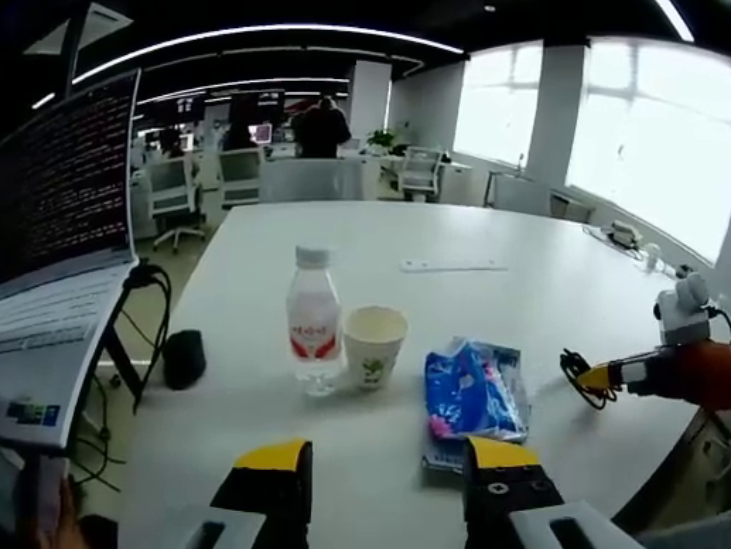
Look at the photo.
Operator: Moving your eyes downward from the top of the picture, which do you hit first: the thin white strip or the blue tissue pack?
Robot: the thin white strip
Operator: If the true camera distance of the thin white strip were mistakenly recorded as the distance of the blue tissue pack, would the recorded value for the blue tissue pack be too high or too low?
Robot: too high
